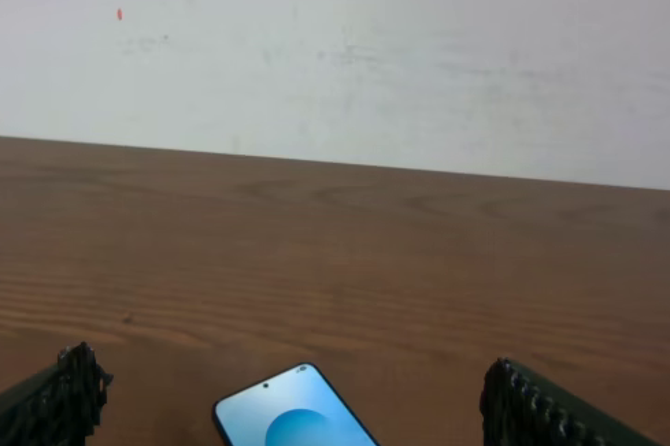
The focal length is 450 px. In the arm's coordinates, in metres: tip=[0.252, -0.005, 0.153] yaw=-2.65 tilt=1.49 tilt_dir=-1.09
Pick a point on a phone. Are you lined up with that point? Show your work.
Phone: pixel (291, 428)
Spot straight below the gripper: below the picture
Gap right in the picture ≈ 0.014 m
Gap up in the picture ≈ 0.096 m
Picture right, in the arm's axes = (cos(yaw), sin(yaw)) = (cos(-2.65), sin(-2.65)) = (-0.882, -0.472)
Picture up, in the arm's axes = (-sin(yaw), cos(yaw)) = (0.472, -0.882)
Move = gap right × picture right + gap up × picture up = 0.014 × (-0.882, -0.472) + 0.096 × (0.472, -0.882) = (0.033, -0.091) m
Target = tip + move = (0.252, -0.005) + (0.033, -0.091) = (0.285, -0.096) m
Length of the move = √(0.033² + (-0.091)²) = 0.097 m
Lined up (within 0.02 m)? 0.097 ≥ 0.02, so no
